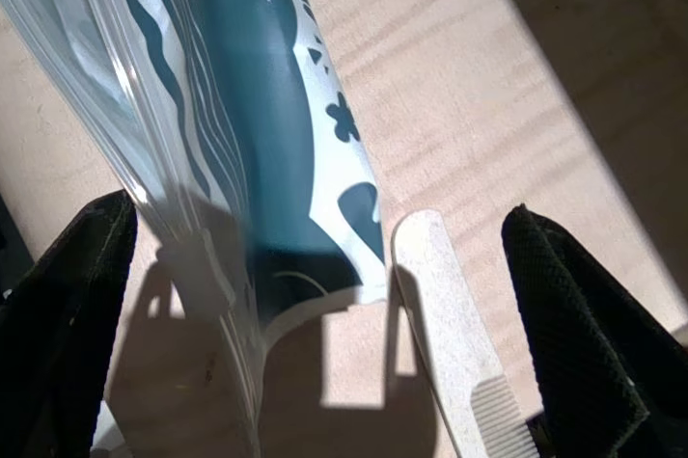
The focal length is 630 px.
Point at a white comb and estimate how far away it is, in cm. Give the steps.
Location: (482, 417)
Edges: (444, 418), (510, 390)
Apparent size = sqrt((510 - 444)**2 + (418 - 390)**2) = 72 px
Actual size ~ 2.5 cm
Distance from the camera = focal length * actual size / apparent size = 630 * 2.5 / 72 = 21.9 cm
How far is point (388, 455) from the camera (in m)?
0.21
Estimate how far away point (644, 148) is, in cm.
22.7
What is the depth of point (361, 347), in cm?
21.7
